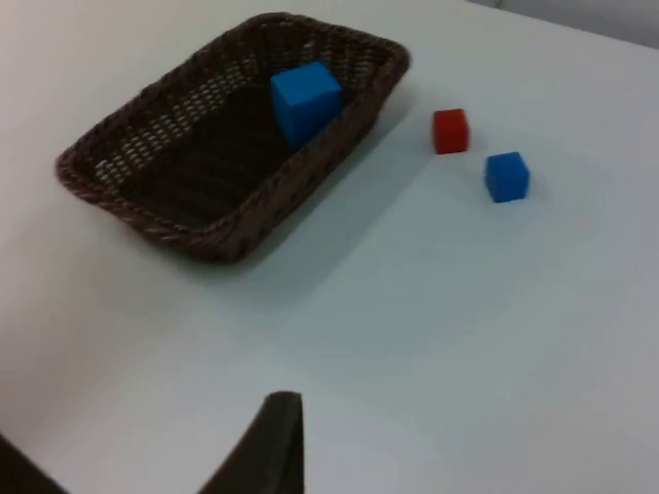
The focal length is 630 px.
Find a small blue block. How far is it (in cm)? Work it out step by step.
Location: (507, 172)
Edge pixels: (503, 155), (511, 200)
Apparent span = √((511 - 503)² + (200 - 155)²) = 46 px
Actual span ≈ 3.9 cm
Distance from the camera = focal length · actual span / apparent span = 630 · 3.9 / 46 = 53.4 cm
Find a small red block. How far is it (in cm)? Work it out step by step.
Location: (449, 122)
Edge pixels: (449, 110), (452, 152)
Apparent span = √((452 - 449)² + (152 - 110)²) = 42 px
Actual span ≈ 3.8 cm
Distance from the camera = focal length · actual span / apparent span = 630 · 3.8 / 42 = 57.0 cm
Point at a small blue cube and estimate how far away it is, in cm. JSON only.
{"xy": [307, 98], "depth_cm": 54.9}
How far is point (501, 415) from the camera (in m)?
0.413
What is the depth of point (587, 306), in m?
0.464
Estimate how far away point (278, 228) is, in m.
0.541
